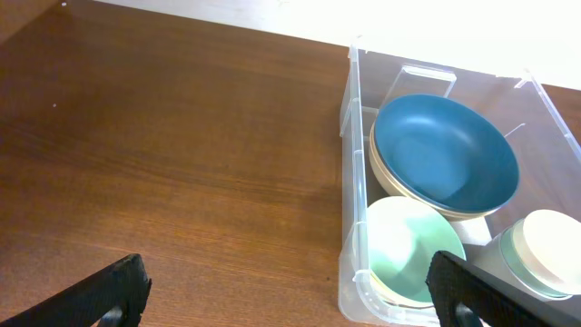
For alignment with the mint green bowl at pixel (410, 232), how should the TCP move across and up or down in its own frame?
right: 149 mm and down: 165 mm
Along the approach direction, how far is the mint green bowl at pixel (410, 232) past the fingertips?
222 mm
